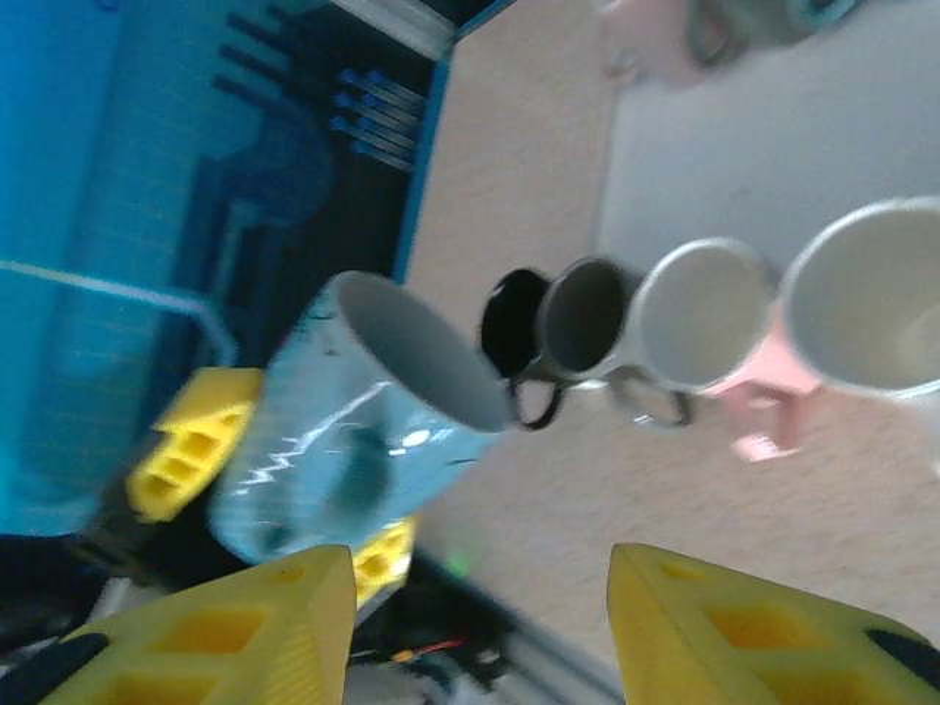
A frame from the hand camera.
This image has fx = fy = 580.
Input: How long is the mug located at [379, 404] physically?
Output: 120 mm.
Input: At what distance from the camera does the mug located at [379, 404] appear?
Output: 171 mm.
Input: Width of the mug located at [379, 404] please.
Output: 70 mm.
